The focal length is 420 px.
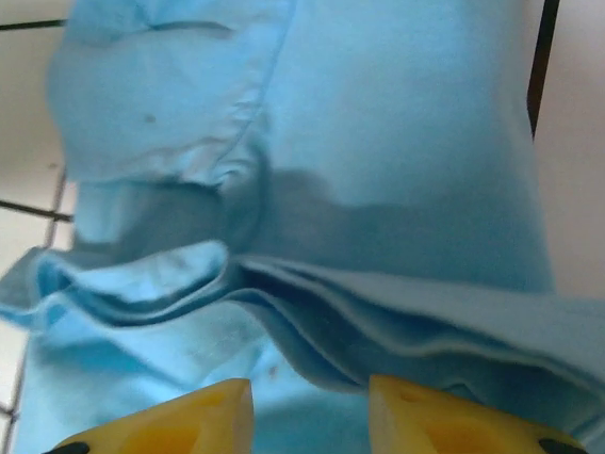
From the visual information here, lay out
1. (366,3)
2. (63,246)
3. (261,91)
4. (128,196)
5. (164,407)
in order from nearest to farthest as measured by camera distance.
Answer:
(164,407) < (366,3) < (261,91) < (128,196) < (63,246)

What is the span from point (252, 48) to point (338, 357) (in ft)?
0.38

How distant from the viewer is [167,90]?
0.560 feet

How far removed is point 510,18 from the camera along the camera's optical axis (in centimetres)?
12.3

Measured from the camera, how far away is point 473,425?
68 millimetres

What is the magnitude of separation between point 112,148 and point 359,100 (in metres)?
0.11

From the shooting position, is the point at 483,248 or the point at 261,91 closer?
the point at 483,248

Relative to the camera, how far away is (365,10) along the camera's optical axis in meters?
0.13

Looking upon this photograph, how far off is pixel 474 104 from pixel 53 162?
198mm

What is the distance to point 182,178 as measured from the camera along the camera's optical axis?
163 mm

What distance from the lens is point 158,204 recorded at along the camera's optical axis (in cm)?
16.9

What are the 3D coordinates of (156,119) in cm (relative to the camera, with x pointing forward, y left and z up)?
(17.2, 5.9, 4.3)

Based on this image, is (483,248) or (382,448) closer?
(382,448)

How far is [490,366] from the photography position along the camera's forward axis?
9.6 centimetres

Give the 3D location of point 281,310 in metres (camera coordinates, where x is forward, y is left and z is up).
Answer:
(0.110, 0.005, -0.022)

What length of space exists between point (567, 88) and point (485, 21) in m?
0.03

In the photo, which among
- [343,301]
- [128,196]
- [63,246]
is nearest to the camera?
[343,301]

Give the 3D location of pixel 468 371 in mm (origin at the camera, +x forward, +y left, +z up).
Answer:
(98, -39, -34)

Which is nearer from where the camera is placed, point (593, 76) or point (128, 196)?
point (593, 76)

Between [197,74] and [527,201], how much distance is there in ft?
0.41

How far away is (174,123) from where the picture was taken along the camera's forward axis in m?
0.17

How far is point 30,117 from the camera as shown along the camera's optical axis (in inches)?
8.89

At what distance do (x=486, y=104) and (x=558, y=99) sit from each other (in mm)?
23
